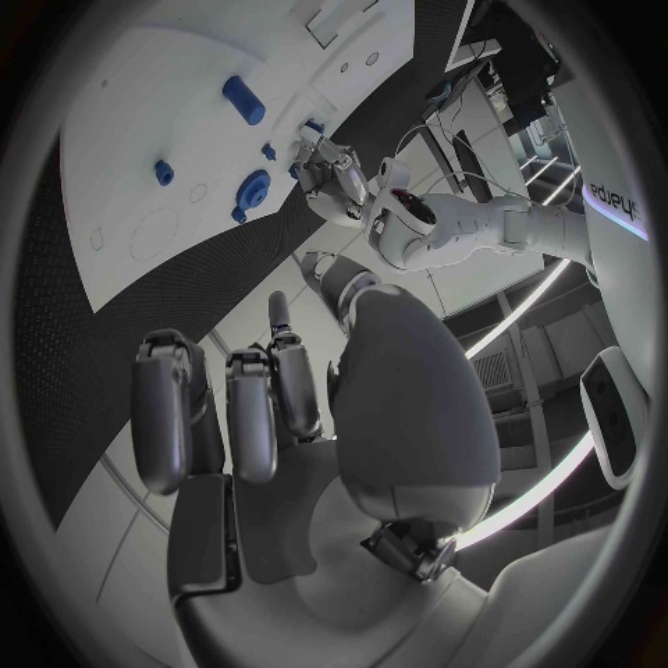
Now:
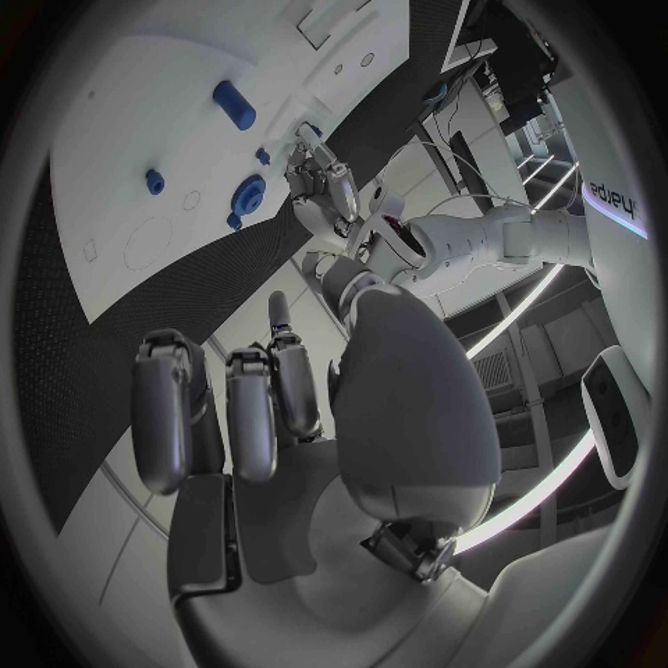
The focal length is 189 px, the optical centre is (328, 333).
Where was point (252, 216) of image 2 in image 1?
[256, 210]
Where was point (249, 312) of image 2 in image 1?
[253, 304]
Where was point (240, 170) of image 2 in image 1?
[246, 165]
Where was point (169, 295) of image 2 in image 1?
[173, 287]
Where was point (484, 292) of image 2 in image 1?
[485, 292]
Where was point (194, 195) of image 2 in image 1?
[201, 188]
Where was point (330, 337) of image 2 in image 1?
[333, 332]
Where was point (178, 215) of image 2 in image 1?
[185, 207]
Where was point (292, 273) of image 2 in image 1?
[294, 269]
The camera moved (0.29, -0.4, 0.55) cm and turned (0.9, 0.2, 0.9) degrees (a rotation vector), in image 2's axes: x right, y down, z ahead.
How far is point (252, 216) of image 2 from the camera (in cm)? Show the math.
In image 1: (256, 210)
Lens distortion: too large to triangulate
Estimated depth: about 32.9 cm
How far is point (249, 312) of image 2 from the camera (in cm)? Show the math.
In image 1: (253, 304)
Lens distortion: small
Without the rotation = (253, 304) rotated by (-0.9, -0.2, -0.9) degrees = (252, 308)
Disparity in y = 308 - 312 = -4 px, too small to triangulate
Estimated depth: about 130.5 cm
